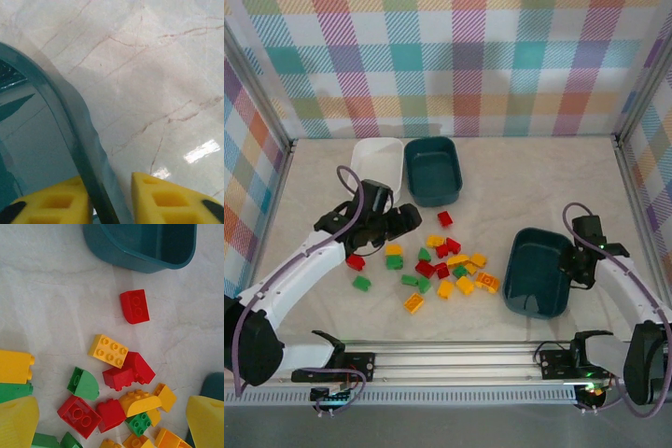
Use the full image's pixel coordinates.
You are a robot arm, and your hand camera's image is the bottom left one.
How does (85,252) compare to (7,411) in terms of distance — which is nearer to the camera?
(7,411)

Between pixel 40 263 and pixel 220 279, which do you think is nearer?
pixel 40 263

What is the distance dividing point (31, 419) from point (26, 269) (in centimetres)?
18.8

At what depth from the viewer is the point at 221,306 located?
0.410 meters

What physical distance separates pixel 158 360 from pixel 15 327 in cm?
22.4

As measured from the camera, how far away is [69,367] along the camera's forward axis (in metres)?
0.241

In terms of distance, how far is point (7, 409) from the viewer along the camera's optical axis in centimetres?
7.4

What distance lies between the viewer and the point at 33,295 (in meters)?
0.220

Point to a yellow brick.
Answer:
[108,351]

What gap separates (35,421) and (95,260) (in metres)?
0.227

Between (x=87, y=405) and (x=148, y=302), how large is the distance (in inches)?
7.34

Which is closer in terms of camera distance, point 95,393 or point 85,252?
point 95,393

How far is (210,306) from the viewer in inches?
15.32

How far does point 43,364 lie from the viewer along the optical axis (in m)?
0.224

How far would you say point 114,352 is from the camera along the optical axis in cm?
25.1

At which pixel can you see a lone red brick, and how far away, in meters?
(134, 306), 0.265 meters

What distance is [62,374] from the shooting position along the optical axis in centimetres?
23.6

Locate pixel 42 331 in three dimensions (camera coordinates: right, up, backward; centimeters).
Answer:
(-8.6, 0.5, -22.4)

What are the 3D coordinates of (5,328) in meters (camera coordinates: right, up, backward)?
(-0.121, 0.008, -0.205)
